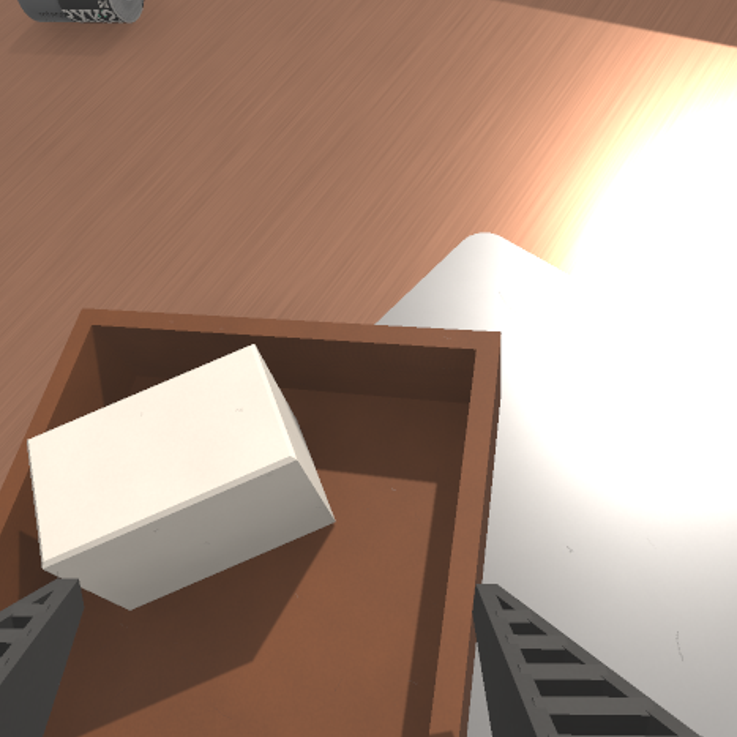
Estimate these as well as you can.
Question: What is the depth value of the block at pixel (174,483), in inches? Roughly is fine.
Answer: 7

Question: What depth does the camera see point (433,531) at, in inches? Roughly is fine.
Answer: 8

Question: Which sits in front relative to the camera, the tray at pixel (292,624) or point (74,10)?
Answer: tray at pixel (292,624)

